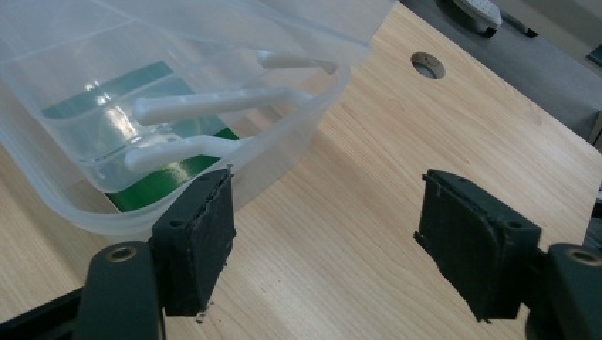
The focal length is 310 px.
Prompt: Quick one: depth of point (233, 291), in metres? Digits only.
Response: 0.219

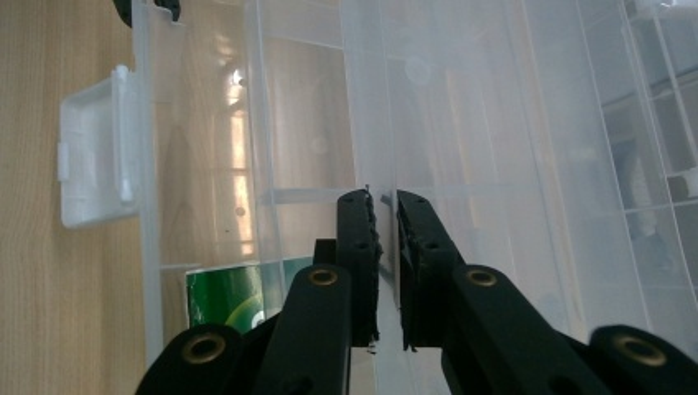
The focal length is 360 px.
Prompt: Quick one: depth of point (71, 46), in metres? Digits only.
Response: 0.238

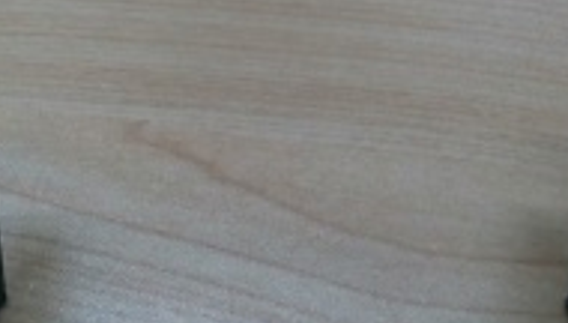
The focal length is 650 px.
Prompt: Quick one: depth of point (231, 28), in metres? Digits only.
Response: 0.120

